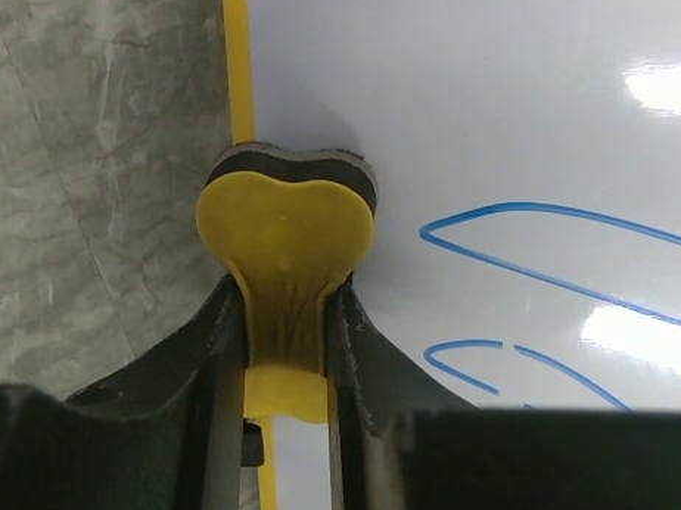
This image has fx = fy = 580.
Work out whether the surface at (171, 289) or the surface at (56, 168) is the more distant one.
The surface at (171, 289)
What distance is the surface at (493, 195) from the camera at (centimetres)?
Roughly 13.6 cm
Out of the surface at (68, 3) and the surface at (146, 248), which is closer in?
The surface at (68, 3)
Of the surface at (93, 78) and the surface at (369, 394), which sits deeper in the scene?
The surface at (93, 78)
